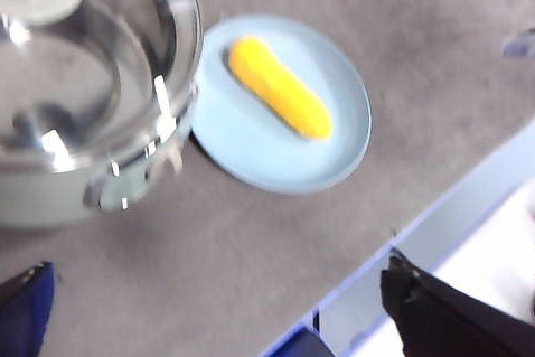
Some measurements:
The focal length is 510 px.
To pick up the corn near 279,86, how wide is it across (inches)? 1.6 inches
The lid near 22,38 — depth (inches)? 17.6 inches
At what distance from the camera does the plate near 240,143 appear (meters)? 0.498 meters
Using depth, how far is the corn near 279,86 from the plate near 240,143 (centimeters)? 7.0 centimeters
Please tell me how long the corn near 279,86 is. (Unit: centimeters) 13.7 centimeters
